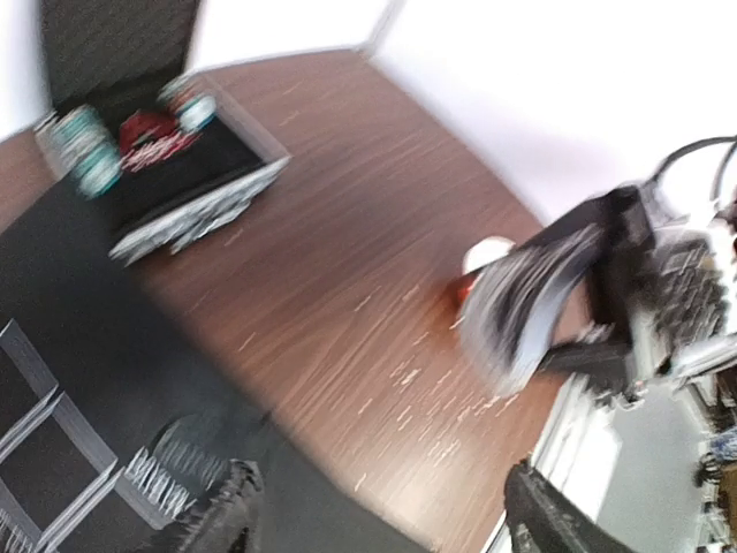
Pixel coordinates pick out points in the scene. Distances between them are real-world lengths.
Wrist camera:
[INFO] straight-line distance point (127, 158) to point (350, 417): 0.353 metres.
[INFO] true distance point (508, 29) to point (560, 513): 0.770 metres.
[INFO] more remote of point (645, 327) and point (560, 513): Point (645, 327).
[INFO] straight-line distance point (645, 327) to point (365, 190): 0.408 metres.
